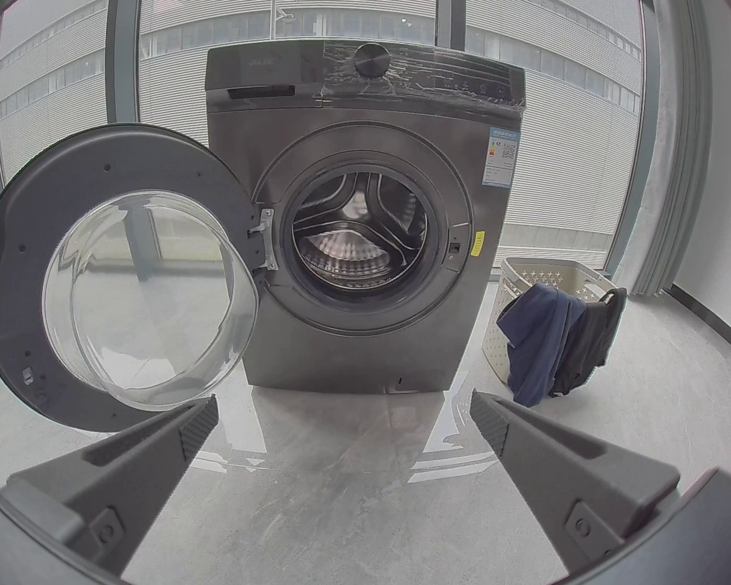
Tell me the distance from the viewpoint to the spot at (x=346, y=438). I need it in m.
0.650
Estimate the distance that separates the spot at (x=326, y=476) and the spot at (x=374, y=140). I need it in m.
0.702
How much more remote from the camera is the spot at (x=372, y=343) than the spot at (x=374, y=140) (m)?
0.235
